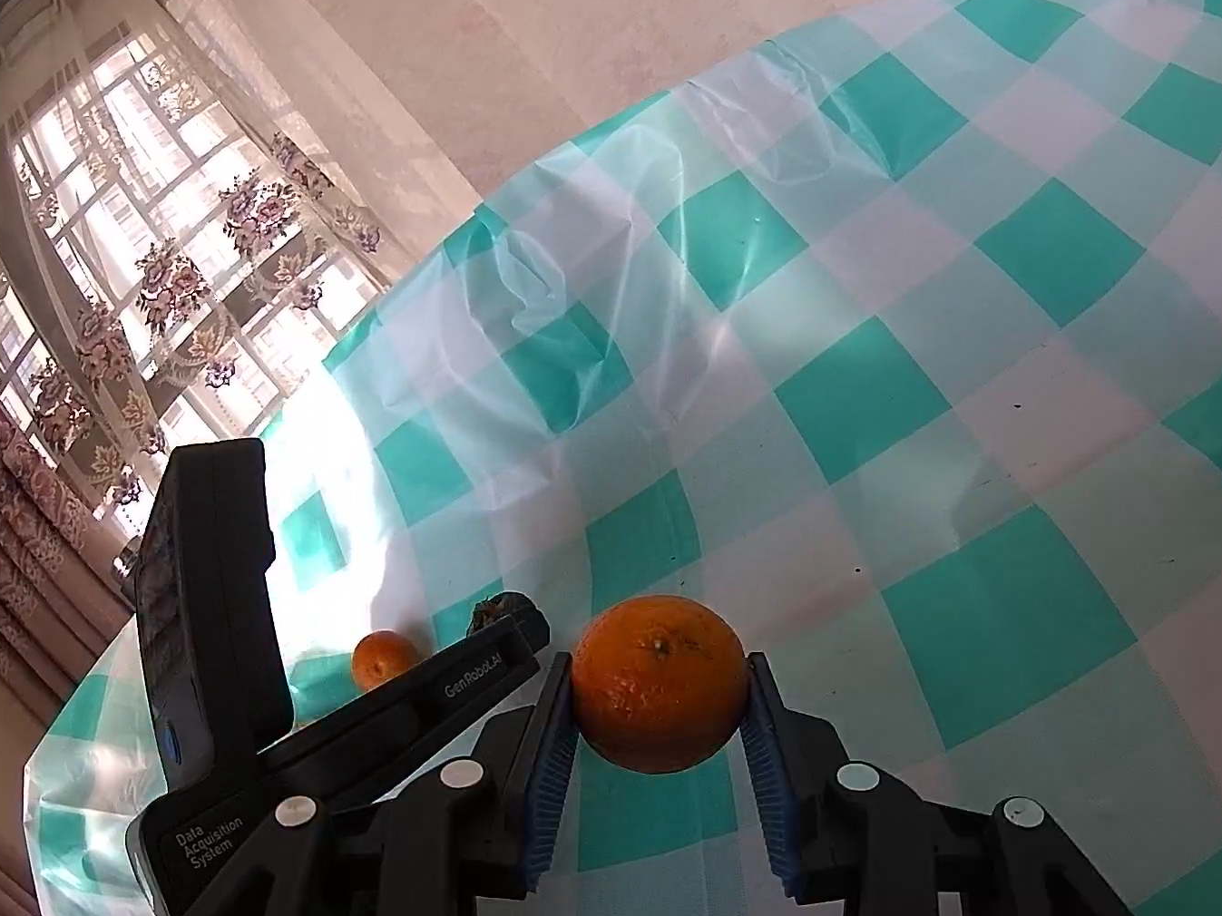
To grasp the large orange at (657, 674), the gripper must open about 34 millimetres.
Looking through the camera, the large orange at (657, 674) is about 101 millimetres away.
